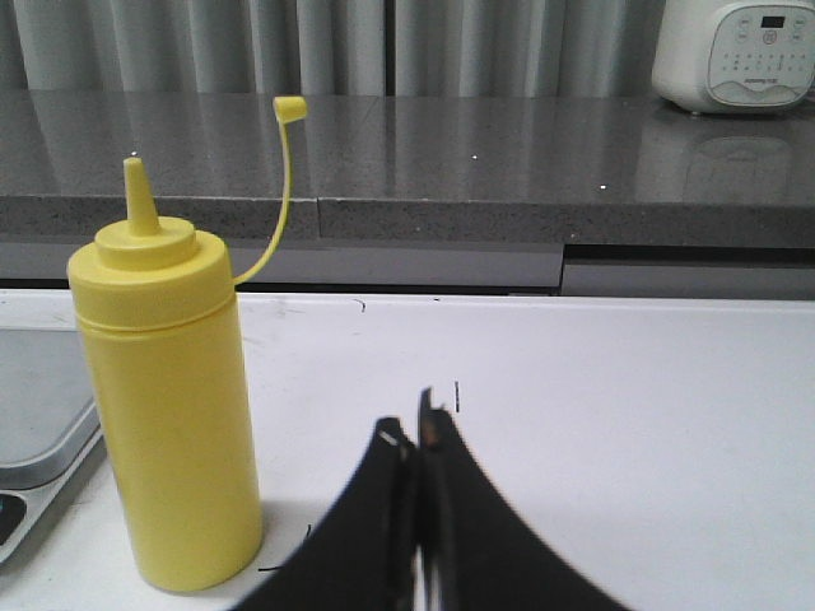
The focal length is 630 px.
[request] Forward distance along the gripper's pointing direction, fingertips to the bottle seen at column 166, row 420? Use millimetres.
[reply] 123
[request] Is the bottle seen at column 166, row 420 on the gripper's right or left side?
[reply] left
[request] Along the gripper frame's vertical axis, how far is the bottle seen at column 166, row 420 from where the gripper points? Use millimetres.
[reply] down 69
